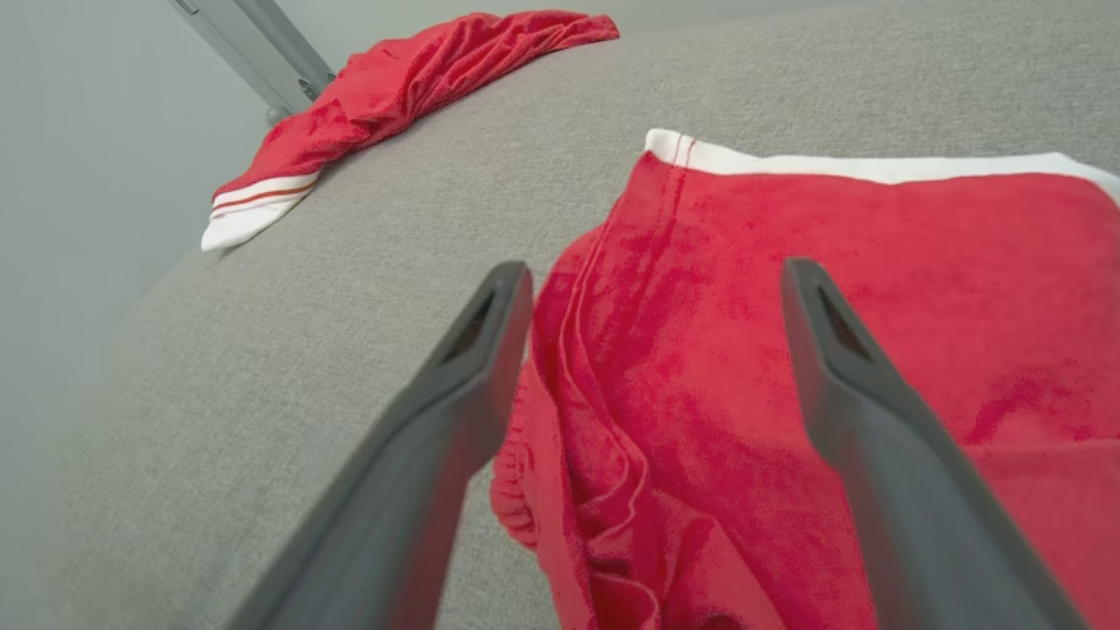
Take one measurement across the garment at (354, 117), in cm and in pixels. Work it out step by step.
True size: about 30.7 cm
Endpoints: (214, 195), (550, 10)
Apparent size = sqrt((550 - 214)^2 + (195 - 10)^2) = 384 px
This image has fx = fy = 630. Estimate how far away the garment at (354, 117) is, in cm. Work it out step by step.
Distance = focal length * true size / apparent size = 630 * 30.7 / 384 = 50.4 cm
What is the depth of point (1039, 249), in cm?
15.8
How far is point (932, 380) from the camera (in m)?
0.149
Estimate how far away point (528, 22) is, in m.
0.522
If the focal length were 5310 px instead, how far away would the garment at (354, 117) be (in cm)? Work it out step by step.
Distance = focal length * true size / apparent size = 5310 * 30.7 / 384 = 424.5 cm
